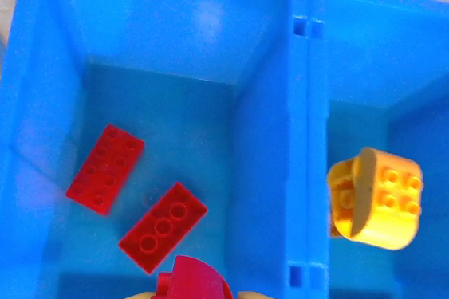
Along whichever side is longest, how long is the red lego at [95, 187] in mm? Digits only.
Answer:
63
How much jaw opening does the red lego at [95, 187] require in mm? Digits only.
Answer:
31
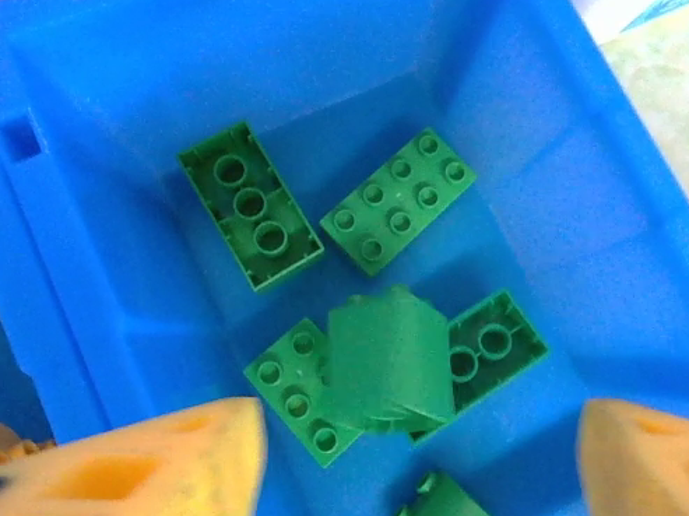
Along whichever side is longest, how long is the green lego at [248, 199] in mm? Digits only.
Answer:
64
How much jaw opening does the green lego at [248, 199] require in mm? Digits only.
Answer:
30
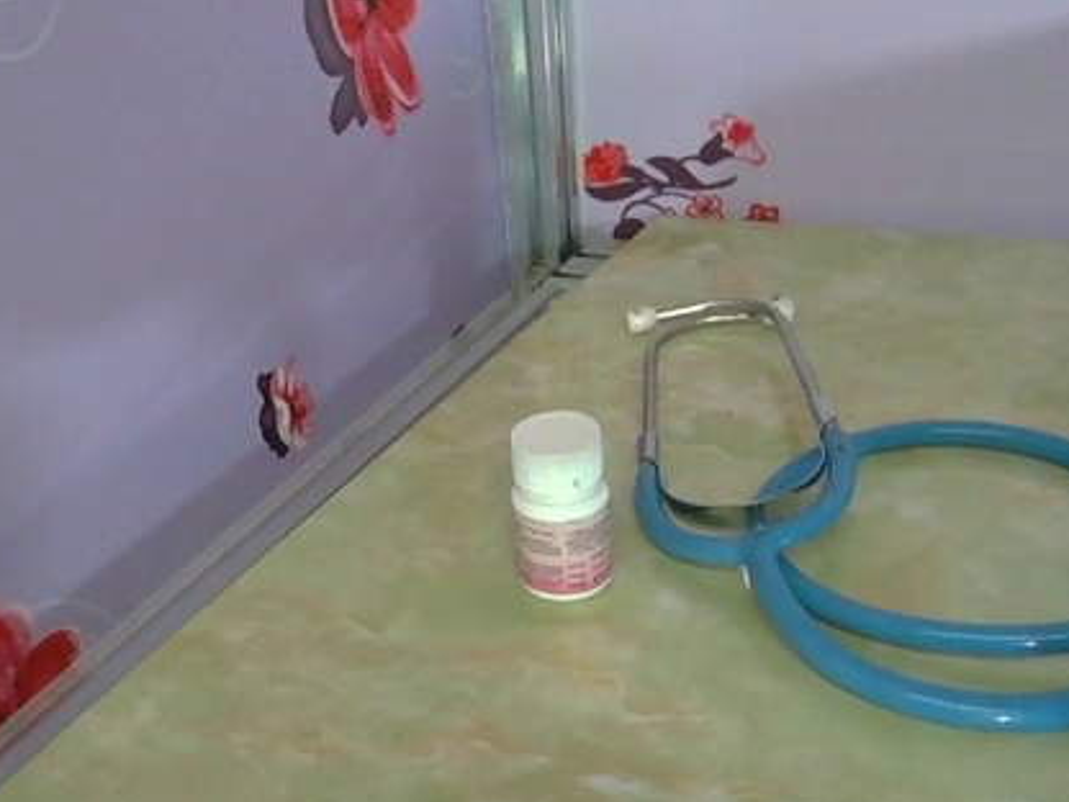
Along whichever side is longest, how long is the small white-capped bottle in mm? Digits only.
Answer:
56
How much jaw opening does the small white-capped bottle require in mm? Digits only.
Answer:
27
